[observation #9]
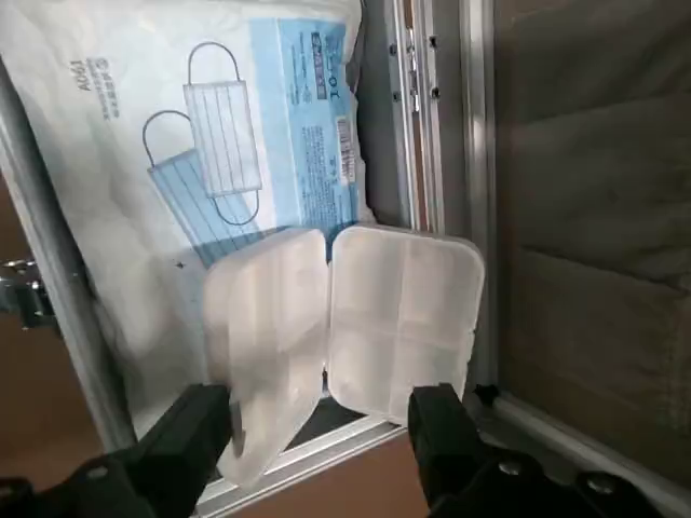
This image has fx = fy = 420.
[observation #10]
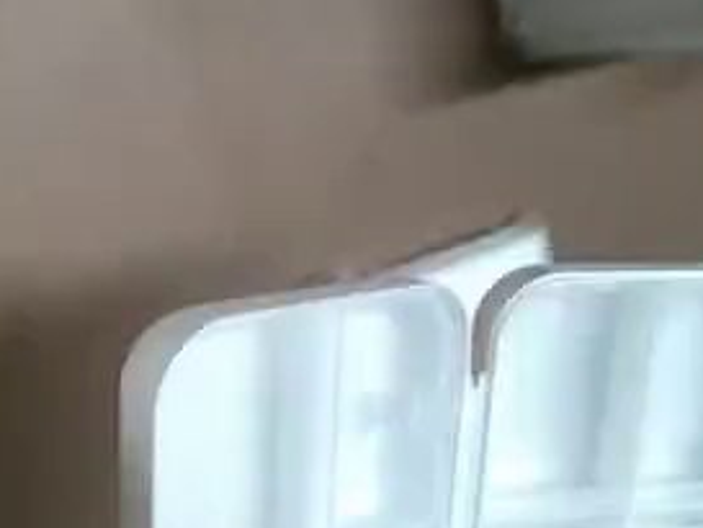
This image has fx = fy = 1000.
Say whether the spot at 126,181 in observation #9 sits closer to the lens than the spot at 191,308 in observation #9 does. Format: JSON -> {"result": true}
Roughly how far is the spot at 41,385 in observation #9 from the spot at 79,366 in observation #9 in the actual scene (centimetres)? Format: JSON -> {"result_cm": 13.8}
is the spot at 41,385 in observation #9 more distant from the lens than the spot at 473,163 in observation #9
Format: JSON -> {"result": true}
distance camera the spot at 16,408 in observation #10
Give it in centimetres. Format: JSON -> {"result_cm": 35.0}
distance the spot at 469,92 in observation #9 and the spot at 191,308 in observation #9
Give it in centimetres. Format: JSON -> {"result_cm": 16.7}
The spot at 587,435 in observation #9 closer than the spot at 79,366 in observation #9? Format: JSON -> {"result": false}
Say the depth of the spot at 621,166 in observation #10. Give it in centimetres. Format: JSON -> {"result_cm": 51.2}
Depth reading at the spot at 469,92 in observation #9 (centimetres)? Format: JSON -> {"result_cm": 19.6}
